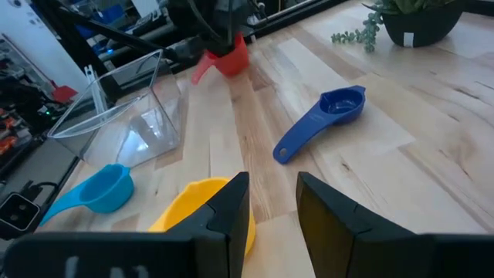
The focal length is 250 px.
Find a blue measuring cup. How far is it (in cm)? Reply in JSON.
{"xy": [336, 109], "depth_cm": 30.5}
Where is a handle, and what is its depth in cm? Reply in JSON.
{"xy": [316, 120], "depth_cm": 29.0}
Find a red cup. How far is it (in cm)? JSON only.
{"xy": [230, 64], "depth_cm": 51.6}
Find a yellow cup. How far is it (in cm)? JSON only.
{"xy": [199, 190], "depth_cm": 24.0}
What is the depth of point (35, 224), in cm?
35.1
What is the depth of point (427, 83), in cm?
30.4
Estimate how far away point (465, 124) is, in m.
0.240
